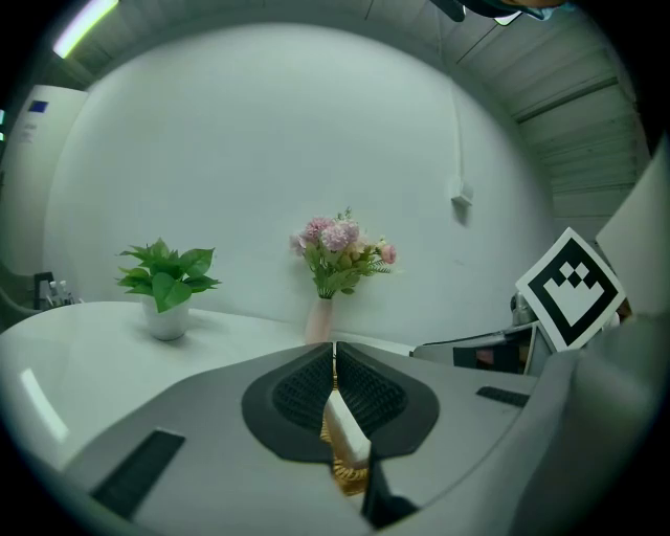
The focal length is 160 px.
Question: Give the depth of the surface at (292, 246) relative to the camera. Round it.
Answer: About 13 inches.

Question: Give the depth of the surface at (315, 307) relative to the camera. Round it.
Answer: About 14 inches.

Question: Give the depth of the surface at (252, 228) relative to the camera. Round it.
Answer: About 16 inches.

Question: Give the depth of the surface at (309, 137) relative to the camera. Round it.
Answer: About 16 inches.

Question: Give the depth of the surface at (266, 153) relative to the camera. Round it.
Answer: About 15 inches.

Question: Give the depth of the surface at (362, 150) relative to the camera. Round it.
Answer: About 17 inches.

